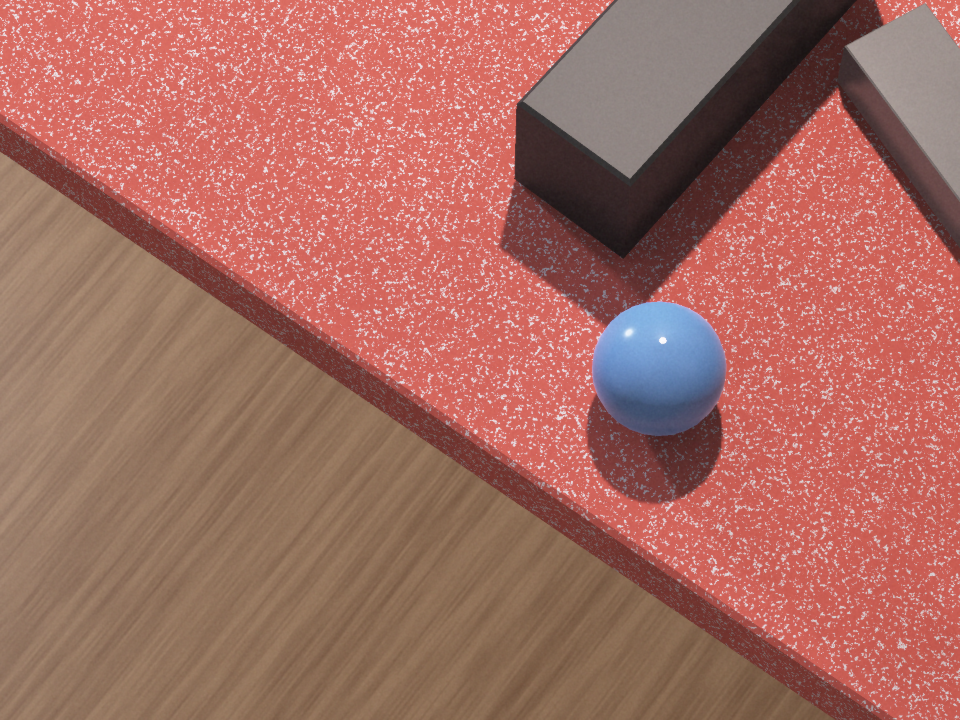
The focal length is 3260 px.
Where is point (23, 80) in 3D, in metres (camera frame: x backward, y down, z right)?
(-1.106, -0.095, -0.155)

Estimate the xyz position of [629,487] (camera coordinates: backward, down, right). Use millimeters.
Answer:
(-1045, 41, 48)

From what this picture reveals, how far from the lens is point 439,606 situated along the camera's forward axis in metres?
2.011

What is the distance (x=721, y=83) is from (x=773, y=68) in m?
0.045

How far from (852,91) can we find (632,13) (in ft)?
0.297

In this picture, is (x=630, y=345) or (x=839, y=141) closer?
(x=630, y=345)

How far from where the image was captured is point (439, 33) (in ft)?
3.655

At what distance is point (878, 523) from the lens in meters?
1.040

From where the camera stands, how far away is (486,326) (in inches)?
42.07

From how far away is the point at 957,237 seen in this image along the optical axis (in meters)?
1.078

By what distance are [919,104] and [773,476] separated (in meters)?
0.135

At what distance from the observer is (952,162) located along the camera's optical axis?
1.066m

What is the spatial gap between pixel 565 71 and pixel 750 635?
0.189 meters

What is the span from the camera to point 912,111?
3.524ft

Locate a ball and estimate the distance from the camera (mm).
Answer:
(659, 368), 1018 mm

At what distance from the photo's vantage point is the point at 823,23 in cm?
110.1
